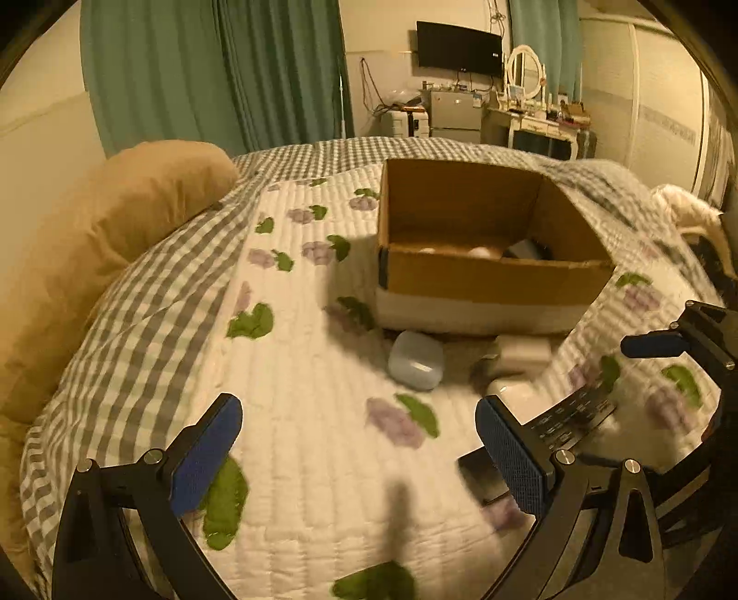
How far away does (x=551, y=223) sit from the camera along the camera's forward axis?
0.918 feet

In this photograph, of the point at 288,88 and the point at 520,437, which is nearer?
the point at 520,437

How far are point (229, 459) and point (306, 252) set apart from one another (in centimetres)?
26.7

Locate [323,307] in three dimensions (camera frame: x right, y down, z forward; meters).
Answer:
(-0.032, -0.008, 0.264)

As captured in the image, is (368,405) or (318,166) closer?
(368,405)

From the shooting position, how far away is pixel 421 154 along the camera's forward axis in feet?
1.75

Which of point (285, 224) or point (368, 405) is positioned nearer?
point (368, 405)

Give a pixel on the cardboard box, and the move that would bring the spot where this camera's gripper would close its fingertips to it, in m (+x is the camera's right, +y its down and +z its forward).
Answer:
(493, 276), offset (0.099, -0.063, 0.058)

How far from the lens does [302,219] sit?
1.282ft

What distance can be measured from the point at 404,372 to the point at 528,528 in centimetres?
15.9

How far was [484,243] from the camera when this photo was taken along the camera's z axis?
1.133ft

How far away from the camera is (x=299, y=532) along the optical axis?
98 millimetres

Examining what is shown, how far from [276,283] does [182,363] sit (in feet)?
0.41

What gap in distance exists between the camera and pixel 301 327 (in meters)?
0.21

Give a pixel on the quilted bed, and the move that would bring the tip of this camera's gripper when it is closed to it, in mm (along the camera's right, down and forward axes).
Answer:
[300, 393], offset (-34, 11, 32)

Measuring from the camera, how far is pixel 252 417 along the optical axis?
0.13 metres

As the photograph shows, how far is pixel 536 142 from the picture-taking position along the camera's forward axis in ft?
5.90

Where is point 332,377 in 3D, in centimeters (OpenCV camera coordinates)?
(-1.7, 4.2, 19.2)

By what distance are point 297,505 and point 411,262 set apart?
16.3cm
